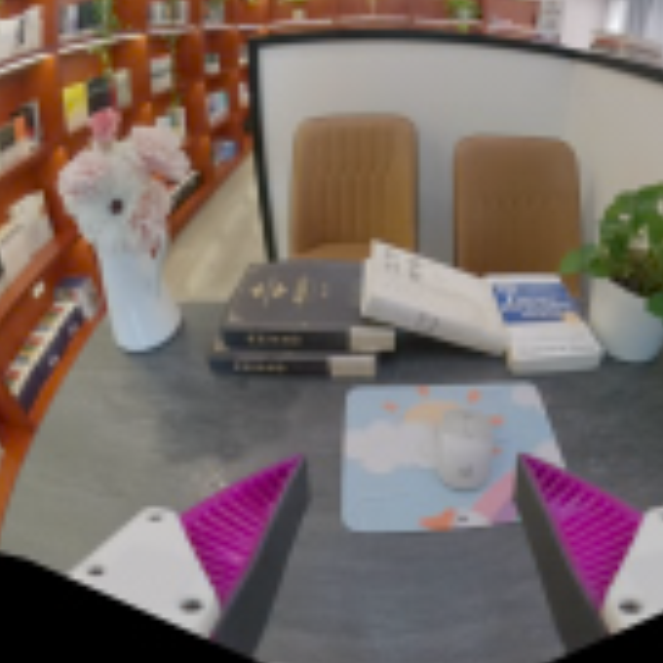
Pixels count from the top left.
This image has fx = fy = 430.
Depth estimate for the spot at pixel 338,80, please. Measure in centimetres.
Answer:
126.9
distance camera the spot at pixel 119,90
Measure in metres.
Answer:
1.871
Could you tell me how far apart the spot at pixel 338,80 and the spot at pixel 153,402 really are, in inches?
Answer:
47.5
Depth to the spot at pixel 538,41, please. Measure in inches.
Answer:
41.8
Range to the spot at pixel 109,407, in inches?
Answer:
21.9
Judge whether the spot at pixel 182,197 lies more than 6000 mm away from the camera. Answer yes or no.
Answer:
No.
